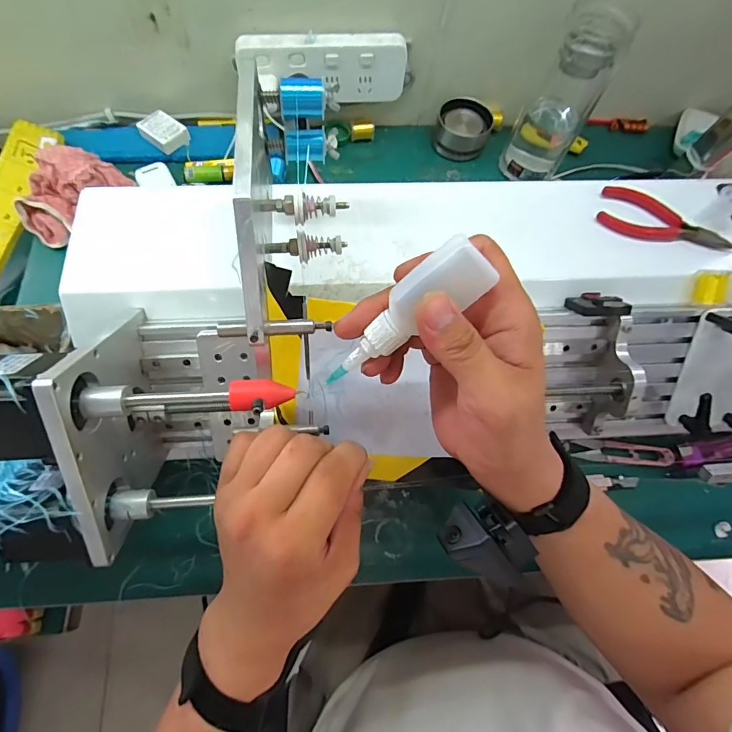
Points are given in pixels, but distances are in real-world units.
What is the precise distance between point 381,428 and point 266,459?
13.1 cm

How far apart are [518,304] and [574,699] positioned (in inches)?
12.69

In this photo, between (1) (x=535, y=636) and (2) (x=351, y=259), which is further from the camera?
(1) (x=535, y=636)

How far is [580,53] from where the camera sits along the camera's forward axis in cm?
45.4

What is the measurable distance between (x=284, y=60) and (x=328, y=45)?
0.181 ft

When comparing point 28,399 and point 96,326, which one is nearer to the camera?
point 28,399

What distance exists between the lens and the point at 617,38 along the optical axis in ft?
1.48

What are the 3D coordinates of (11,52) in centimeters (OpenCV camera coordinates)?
(-44.9, -39.6, 49.3)

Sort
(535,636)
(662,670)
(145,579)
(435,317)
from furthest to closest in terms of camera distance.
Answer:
1. (535,636)
2. (145,579)
3. (662,670)
4. (435,317)

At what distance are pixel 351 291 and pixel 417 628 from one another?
0.41m

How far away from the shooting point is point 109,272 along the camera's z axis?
0.34 meters

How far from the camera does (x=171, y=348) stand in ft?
1.14

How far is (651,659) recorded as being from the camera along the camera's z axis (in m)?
0.31

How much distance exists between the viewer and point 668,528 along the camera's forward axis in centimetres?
46.9

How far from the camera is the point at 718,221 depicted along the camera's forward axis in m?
0.42

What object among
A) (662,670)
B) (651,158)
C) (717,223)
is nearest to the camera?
(662,670)

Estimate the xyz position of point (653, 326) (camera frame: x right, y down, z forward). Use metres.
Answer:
(0.262, -0.036, 0.398)

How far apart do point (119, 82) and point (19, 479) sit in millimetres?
539

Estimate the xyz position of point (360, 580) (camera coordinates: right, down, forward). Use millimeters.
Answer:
(-7, 195, 384)

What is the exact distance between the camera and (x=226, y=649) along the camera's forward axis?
0.26m

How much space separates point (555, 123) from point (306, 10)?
13.34 inches

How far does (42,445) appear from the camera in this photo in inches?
8.98

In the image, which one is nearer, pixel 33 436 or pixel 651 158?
pixel 33 436
